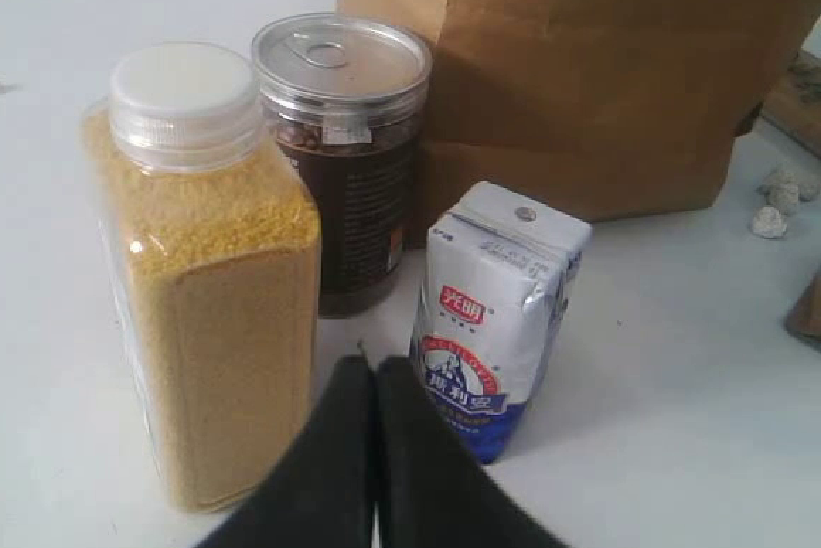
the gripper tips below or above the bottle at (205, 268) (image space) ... below
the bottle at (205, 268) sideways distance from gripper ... 0.042 meters to the left
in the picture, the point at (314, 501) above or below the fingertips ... below
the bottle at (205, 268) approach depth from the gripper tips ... 0.058 meters
